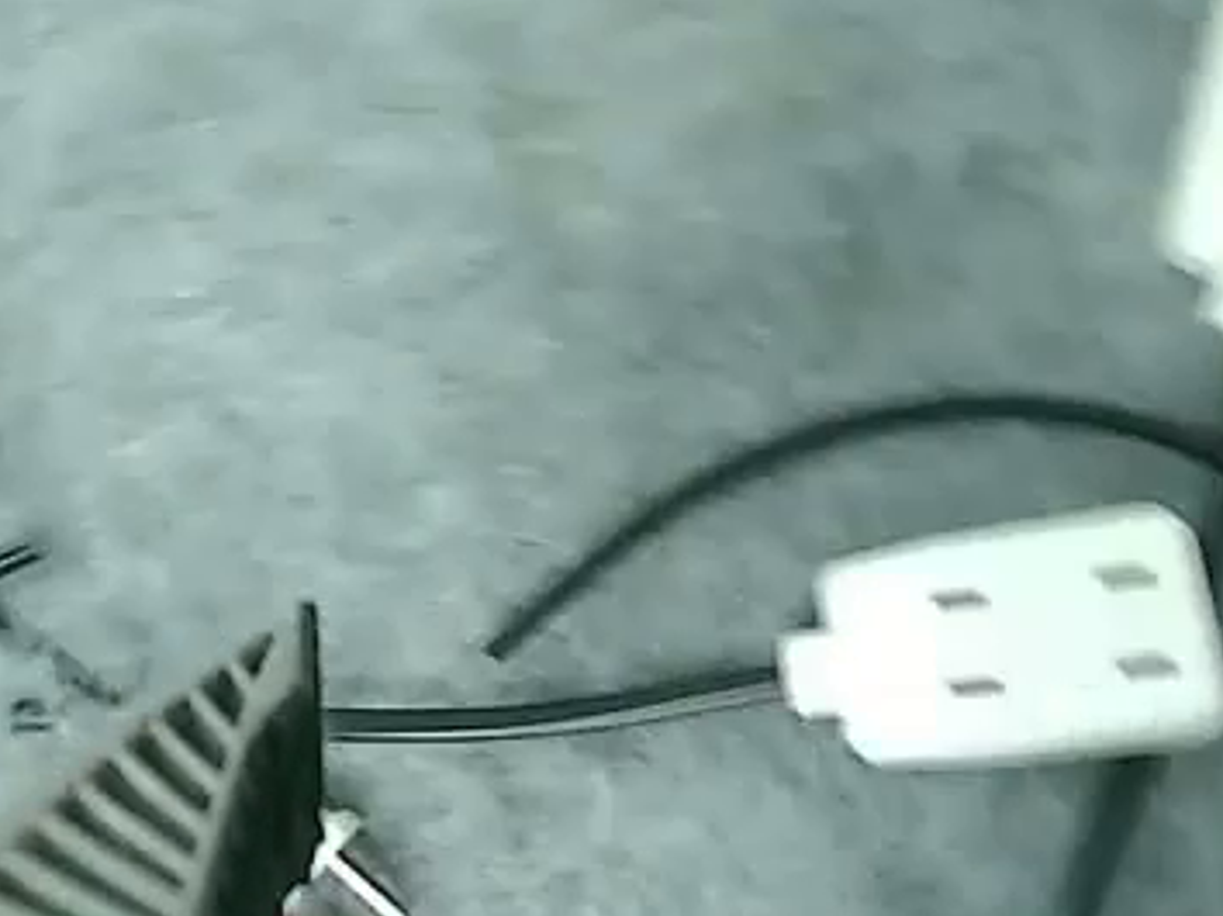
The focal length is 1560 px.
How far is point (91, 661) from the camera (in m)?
0.265
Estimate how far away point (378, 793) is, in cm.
24.9
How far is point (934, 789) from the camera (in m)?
0.230
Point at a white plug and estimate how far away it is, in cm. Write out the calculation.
Position in the image: (1058, 634)
Edges: (787, 683), (1214, 617)
Size in the image = sqrt((1214 - 787)**2 + (683 - 617)**2) = 432 px
Actual size ~ 5.7 cm
Distance from the camera = focal length * actual size / size in the image = 1560 * 5.7 / 432 = 20.6 cm
